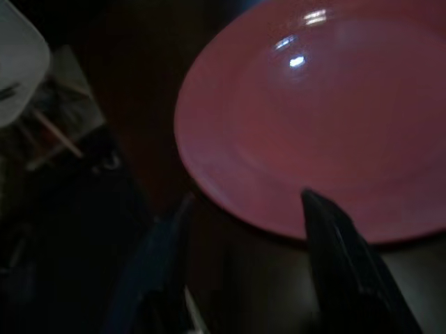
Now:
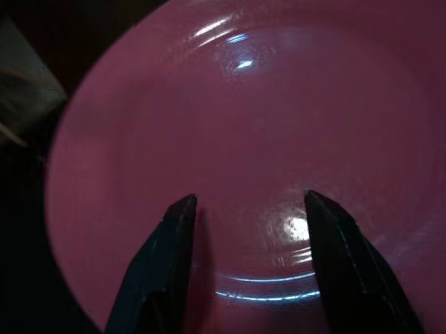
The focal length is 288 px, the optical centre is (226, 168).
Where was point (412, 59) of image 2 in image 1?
out of view
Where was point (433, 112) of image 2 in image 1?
out of view
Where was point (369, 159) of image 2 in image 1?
out of view
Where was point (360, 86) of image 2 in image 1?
out of view
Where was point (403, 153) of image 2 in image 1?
out of view
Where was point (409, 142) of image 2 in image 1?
out of view
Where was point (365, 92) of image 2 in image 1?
out of view
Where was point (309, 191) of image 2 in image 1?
on the gripper
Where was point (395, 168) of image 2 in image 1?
out of view
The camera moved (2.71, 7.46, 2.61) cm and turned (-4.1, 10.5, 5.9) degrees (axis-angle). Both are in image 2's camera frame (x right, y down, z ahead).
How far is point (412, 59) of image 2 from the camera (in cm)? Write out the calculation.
In image 1: out of view, so can't triangulate
Depth by eye ≈ 12.7 cm
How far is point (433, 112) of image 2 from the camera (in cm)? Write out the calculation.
In image 1: out of view, so can't triangulate
Depth by eye ≈ 12.0 cm
